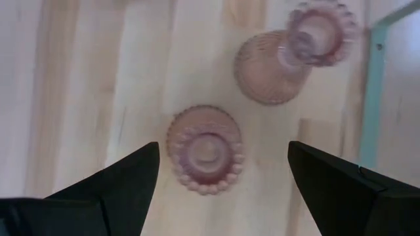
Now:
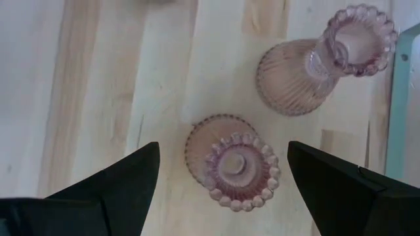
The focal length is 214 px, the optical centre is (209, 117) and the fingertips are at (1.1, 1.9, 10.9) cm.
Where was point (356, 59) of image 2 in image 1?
[322, 50]
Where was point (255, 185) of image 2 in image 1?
[222, 170]
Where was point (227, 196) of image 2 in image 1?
[195, 182]
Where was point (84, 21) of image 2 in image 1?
[64, 18]
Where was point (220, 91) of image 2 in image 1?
[200, 81]
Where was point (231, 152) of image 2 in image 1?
[200, 140]
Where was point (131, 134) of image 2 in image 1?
[114, 126]
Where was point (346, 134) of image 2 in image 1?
[322, 122]
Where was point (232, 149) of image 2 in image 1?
[201, 137]
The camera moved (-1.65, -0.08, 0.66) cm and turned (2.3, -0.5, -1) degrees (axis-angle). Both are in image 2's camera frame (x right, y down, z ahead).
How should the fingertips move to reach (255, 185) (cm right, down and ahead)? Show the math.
Match in image 1: (222, 170)
Lens distortion: small
Corrected for the turn = (222, 170) rotated by (-2.3, 0.5, 1) degrees = (223, 179)
Shift in x = 223 − 255 = -32 px
Pixels from centre = 223 − 209 = 14 px
Depth = (focal length × move right − pixels from centre × move ahead) ÷ shift = (214 × (-1.65) − 14 × 0.66) ÷ (-32) = (-353.1 − 9.24) ÷ (-32) = -362.34 ÷ (-32) = 11.3 cm
Right of the camera = (x − centre x) × depth ÷ focal length = (255 − 209) × 11.3 ÷ 214 = 2.4 cm
Down from the camera = (y − centre y) × depth ÷ focal length = (185 − 117) × 11.3 ÷ 214 = 3.6 cm
From the fingertips = (right, down, depth) − fingertips = (2.4, 3.6, 11.3) − (1.1, 1.9, 10.9) = (1.3, 1.7, 0.4) cm
If I closed now, would that point be between the fingertips? maybe
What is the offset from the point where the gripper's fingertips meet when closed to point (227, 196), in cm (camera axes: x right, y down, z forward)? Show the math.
Match in image 1: (195, 182)
Lens distortion: small
Corrected for the turn = (195, 182) rotated by (-2.3, 0.5, 1) degrees = (195, 191)
Shift in x = 195 − 227 = -32 px
Pixels from centre = 195 − 209 = -14 px
Depth = (focal length × move right − pixels from centre × move ahead) ÷ shift = (214 × (-1.65) − (-14) × 0.66) ÷ (-32) = (-353.1 − (-9.24)) ÷ (-32) = -343.86 ÷ (-32) = 10.7 cm
Right of the camera = (x − centre x) × depth ÷ focal length = (227 − 209) × 10.7 ÷ 214 = 0.9 cm
Down from the camera = (y − centre y) × depth ÷ focal length = (196 − 117) × 10.7 ÷ 214 = 3.9 cm
From the fingertips = (right, down, depth) − fingertips = (0.9, 3.9, 10.7) − (1.1, 1.9, 10.9) = (-0.2, 2.0, -0.2) cm
If I closed now, would that point be between the fingertips? no
